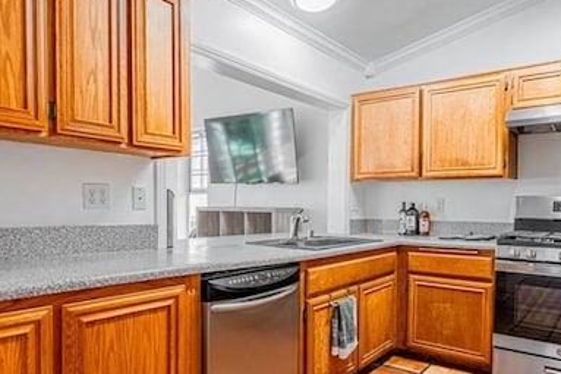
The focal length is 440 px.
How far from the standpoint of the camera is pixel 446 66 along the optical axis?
351 cm

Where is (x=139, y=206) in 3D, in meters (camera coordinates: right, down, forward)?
(-0.69, 0.10, 2.29)

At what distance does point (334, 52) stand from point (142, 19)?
1.88 m

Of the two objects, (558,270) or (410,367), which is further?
(410,367)

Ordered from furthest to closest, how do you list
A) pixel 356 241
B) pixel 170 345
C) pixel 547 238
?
pixel 356 241
pixel 547 238
pixel 170 345

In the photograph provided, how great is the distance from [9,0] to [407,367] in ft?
9.42

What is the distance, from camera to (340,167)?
3756 mm

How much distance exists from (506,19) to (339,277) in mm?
2340

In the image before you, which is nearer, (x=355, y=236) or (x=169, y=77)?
(x=169, y=77)

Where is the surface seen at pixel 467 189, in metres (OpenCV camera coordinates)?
(1.52, 0.03, 3.41)

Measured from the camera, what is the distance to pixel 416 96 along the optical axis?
3.39m

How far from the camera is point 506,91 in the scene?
2.96 metres

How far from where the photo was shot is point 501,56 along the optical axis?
10.6ft

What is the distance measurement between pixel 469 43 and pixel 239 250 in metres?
2.48

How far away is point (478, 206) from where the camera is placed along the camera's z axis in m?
3.35

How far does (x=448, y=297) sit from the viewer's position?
284cm

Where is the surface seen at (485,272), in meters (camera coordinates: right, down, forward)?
(1.33, 0.55, 2.68)

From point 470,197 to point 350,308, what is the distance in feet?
5.19

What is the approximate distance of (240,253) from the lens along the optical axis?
7.12 feet

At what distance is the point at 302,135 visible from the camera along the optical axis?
4.01 metres

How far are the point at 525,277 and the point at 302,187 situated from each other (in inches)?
79.9

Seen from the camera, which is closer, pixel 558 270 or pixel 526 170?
pixel 558 270

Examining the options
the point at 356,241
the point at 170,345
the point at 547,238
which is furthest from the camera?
the point at 356,241
